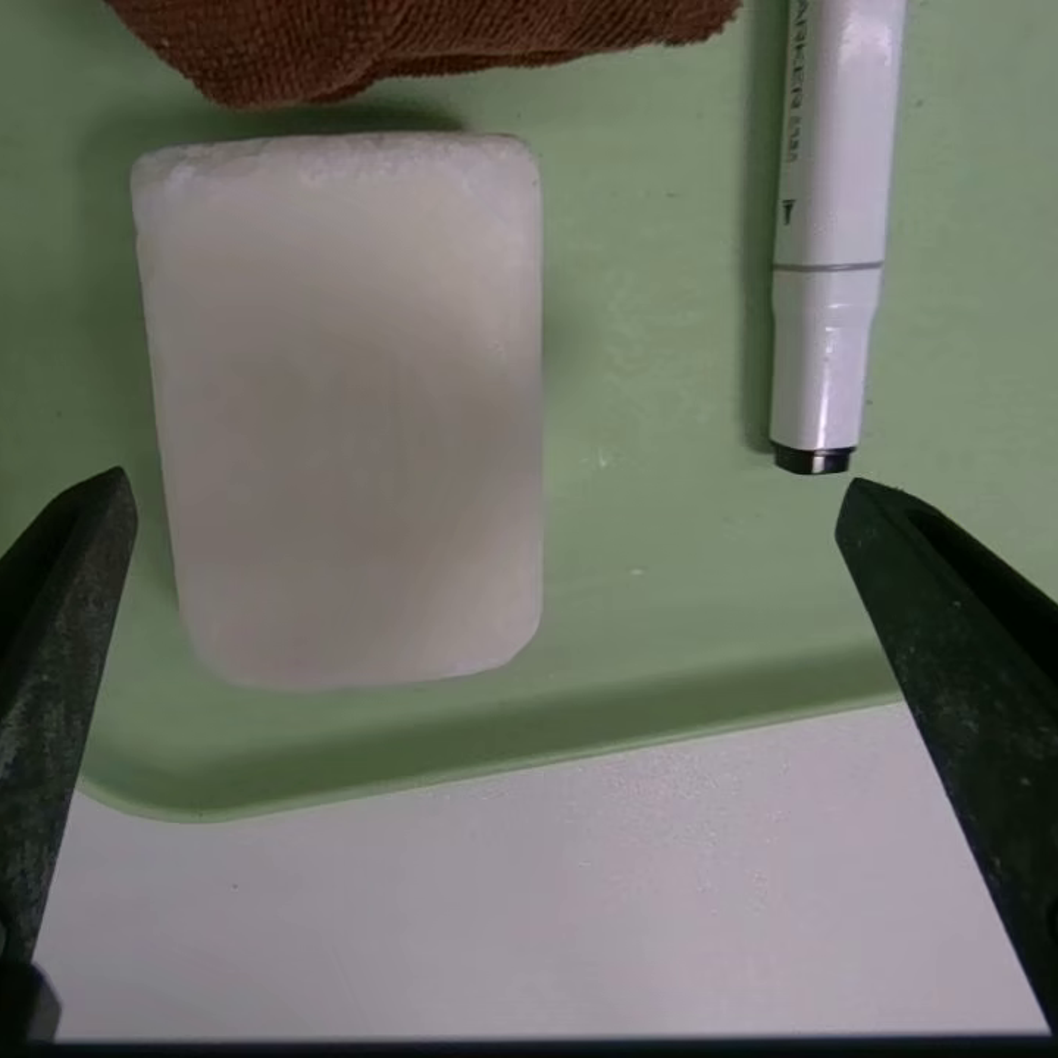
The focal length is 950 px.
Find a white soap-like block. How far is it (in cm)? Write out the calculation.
Pixel: (338, 247)
Endpoints: (332, 137), (370, 685)
Size in the image = sqrt((370 - 332)**2 + (685 - 137)**2) = 549 px
Real size ~ 8.6 cm
Depth = focal length * real size / size in the image = 950 * 8.6 / 549 = 14.9 cm
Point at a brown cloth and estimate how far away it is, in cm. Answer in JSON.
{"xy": [274, 53], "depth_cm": 10.9}
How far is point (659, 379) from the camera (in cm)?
18.1
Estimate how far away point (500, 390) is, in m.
0.15
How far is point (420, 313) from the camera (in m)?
0.14
